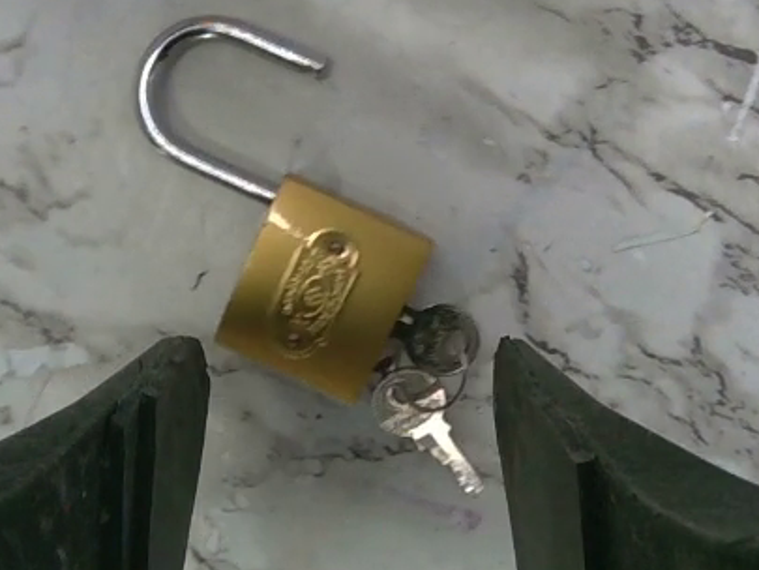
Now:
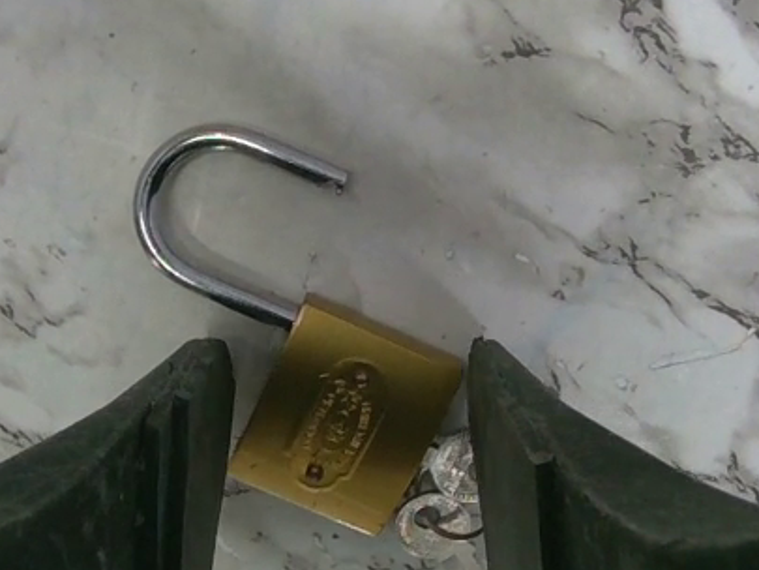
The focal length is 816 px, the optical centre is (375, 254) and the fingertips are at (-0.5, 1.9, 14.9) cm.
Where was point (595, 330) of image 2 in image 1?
[559, 213]
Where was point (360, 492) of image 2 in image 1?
[337, 358]
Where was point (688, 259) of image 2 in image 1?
[646, 143]
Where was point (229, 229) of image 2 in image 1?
[220, 114]
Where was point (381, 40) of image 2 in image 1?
out of view
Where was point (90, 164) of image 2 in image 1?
[97, 55]
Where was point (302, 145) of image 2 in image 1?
[286, 35]
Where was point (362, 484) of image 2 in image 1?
[339, 350]
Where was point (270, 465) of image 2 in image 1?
[252, 332]
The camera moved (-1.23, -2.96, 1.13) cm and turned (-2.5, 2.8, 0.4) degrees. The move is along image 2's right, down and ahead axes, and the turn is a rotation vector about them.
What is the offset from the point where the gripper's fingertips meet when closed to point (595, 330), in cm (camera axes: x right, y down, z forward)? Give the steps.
In image 1: (559, 213)
Lens distortion: small
Corrected for the turn = (559, 213) rotated by (2.5, -2.8, -0.4) degrees = (518, 177)
Disparity in y = 177 - 330 = -153 px
Pixels from centre = 177 - 254 = -77 px
Depth = (focal length × move down - pixels from centre × move ahead) / disparity = (816 × (-2.96) - (-77) × 1.13) / (-153) = (-2415.36 - (-87.01)) / (-153) = -2328.35 / (-153) = 15.2 cm
Right of the camera = (x - centre x) × depth / focal length = (595 - 375) × 15.2 / 816 = 4.1 cm
Down from the camera = (y - centre y) × depth / focal length = (330 - 254) × 15.2 / 816 = 1.4 cm
Offset = (right, down, depth) - fingertips = (4.1, 1.4, 15.2) - (-0.5, 1.9, 14.9) = (4.6, -0.5, 0.3) cm
Between the fingers? maybe
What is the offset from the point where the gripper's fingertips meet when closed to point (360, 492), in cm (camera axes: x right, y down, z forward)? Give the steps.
In image 1: (337, 358)
Lens distortion: small
Corrected for the turn = (337, 358) rotated by (2.5, -2.8, -0.4) degrees = (298, 323)
Disparity in y = 323 - 492 = -169 px
Pixels from centre = 323 - 254 = 69 px
Depth = (focal length × move down - pixels from centre × move ahead) / disparity = (816 × (-2.96) - 69 × 1.13) / (-169) = (-2415.36 - 77.97) / (-169) = -2493.33 / (-169) = 14.8 cm
Right of the camera = (x - centre x) × depth / focal length = (360 - 375) × 14.8 / 816 = -0.3 cm
Down from the camera = (y - centre y) × depth / focal length = (492 - 254) × 14.8 / 816 = 4.3 cm
Offset = (right, down, depth) - fingertips = (-0.3, 4.3, 14.8) - (-0.5, 1.9, 14.9) = (0.2, 2.4, -0.1) cm
Between the fingers? maybe
